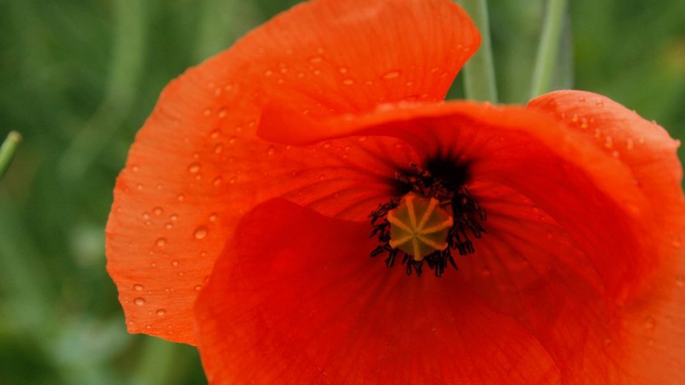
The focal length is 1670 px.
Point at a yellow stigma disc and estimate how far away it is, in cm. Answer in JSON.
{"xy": [419, 226], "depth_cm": 20.3}
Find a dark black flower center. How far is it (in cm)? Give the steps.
Position in the image: (448, 199)
Endpoints: (392, 266), (464, 161)
Size in the image = sqrt((464 - 392)^2 + (266 - 161)^2) = 127 px
Real size: about 1.6 cm
Distance from the camera = focal length * real size / size in the image = 1670 * 1.6 / 127 = 21.0 cm
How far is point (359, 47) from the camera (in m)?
0.175
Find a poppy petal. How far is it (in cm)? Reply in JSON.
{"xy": [634, 343], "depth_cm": 18.1}
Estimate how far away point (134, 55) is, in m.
0.291
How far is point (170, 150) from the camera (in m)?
0.179
